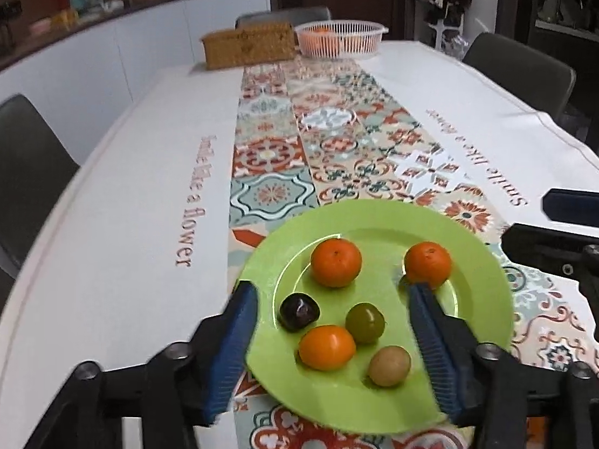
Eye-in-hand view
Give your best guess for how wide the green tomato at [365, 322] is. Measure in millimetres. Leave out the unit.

26

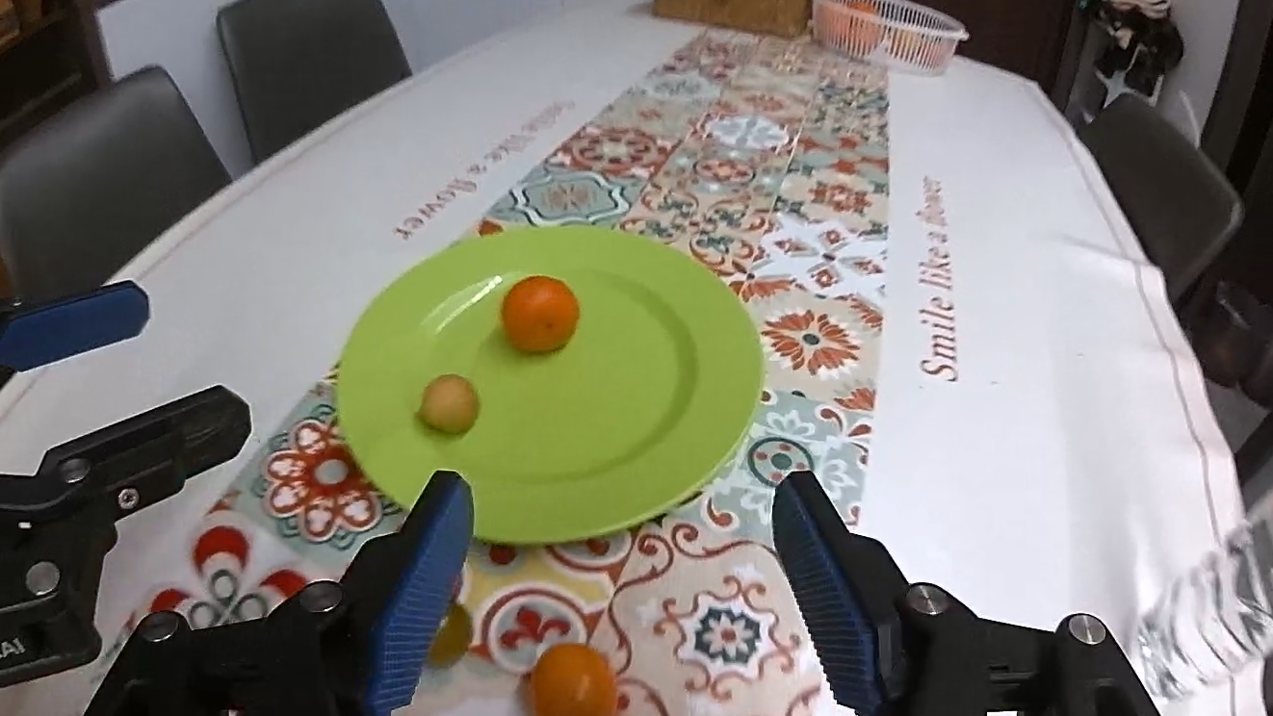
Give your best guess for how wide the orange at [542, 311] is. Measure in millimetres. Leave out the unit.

41

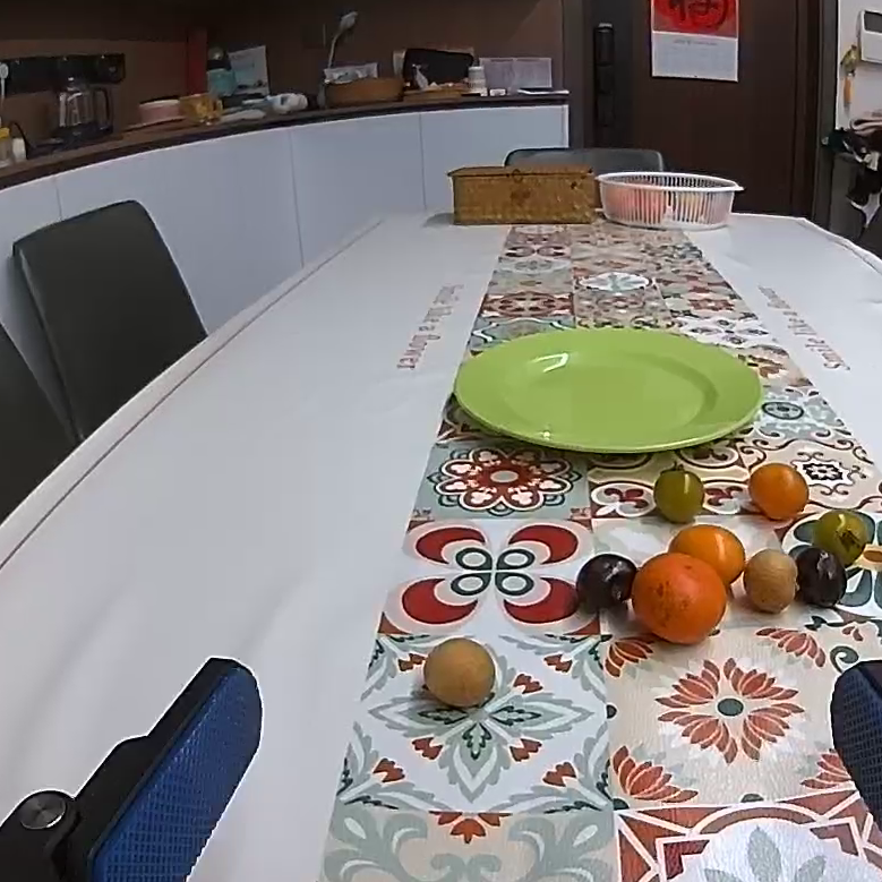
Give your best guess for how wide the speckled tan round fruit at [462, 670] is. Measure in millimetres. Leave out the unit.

27

